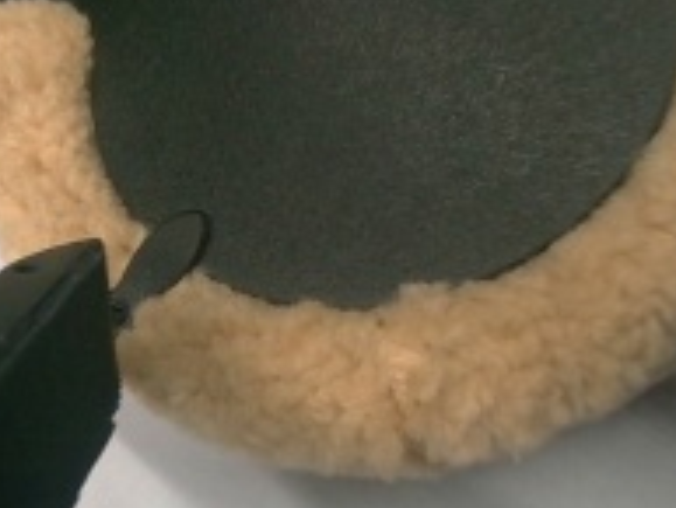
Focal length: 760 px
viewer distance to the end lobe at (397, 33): 0.10 m
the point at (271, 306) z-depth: 0.09 m
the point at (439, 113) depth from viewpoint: 0.10 m
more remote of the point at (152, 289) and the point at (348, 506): the point at (348, 506)
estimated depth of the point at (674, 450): 0.11 m
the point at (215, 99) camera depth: 0.10 m
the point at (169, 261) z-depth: 0.10 m
